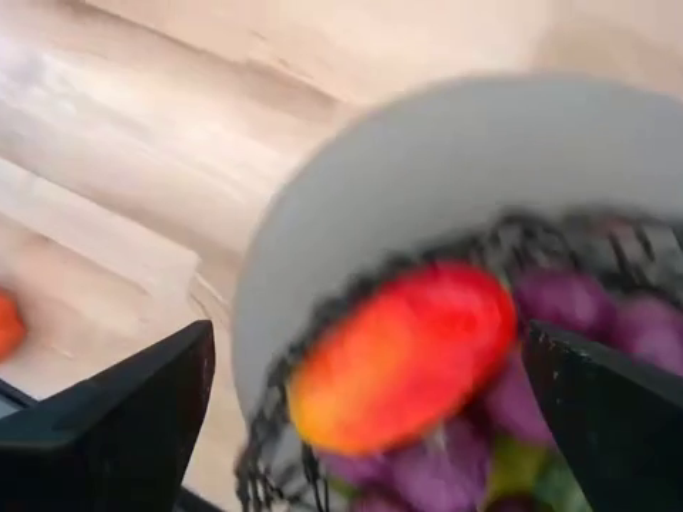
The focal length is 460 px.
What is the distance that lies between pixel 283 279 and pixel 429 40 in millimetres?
184

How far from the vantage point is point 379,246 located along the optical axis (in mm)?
312

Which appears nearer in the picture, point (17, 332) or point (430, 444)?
point (430, 444)

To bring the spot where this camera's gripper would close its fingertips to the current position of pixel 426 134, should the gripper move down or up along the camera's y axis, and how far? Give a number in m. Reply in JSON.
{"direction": "up", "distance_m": 0.097}

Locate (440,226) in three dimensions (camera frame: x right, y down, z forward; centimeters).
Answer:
(6.4, -1.9, 30.1)

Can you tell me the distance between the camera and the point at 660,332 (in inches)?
8.12

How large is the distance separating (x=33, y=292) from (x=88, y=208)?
98 mm

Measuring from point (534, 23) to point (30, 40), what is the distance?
0.367 meters

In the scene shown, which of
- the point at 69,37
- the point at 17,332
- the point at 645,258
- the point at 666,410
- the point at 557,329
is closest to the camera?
the point at 666,410

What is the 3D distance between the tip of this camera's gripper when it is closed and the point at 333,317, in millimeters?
97

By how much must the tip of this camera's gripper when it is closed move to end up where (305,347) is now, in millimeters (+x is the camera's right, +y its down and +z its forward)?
(-25, 23, 101)

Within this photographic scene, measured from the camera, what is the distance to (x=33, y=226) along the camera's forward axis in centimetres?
37.9

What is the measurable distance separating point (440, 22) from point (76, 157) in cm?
28.8

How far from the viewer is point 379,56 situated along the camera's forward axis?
0.295m

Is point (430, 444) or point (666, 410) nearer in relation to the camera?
point (666, 410)

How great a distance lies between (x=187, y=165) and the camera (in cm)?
33.8

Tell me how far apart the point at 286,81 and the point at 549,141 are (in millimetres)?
173

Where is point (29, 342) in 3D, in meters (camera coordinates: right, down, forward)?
(-0.277, 0.076, 0.399)

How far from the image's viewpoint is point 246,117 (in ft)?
1.054

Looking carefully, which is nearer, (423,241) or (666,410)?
(666,410)

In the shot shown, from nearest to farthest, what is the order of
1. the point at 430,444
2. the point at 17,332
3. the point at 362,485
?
1. the point at 430,444
2. the point at 362,485
3. the point at 17,332

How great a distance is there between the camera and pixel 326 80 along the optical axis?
0.305 meters

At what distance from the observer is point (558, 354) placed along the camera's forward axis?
3.66 inches

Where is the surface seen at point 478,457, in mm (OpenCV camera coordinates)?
(62, 92, 209)

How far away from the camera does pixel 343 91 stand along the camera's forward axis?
0.995 ft

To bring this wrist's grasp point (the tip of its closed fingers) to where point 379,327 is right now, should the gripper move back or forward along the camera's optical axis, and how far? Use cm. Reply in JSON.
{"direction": "forward", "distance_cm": 7.8}

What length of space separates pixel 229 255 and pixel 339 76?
147 mm
